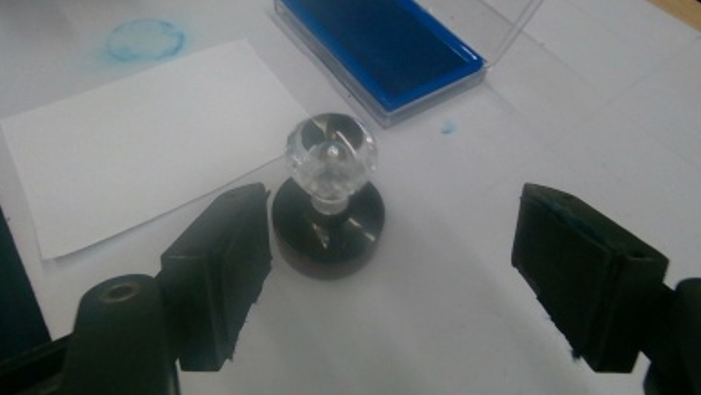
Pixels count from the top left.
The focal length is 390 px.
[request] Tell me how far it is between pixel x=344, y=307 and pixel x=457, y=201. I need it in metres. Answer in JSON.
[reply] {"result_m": 0.087}
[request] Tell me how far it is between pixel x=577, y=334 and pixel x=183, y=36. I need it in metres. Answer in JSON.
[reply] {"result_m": 0.288}
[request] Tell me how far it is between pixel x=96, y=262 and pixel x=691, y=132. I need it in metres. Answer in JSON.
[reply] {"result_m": 0.369}
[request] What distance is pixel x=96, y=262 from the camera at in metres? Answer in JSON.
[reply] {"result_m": 0.184}
